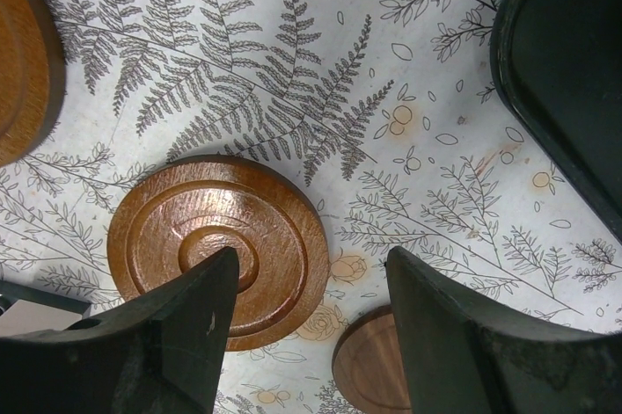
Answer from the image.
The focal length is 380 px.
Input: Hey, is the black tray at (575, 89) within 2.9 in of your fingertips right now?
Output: no
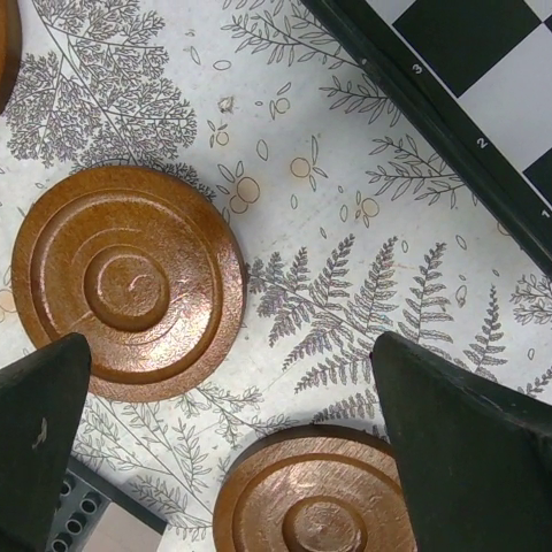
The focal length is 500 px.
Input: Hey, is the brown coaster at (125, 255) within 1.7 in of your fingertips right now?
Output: no
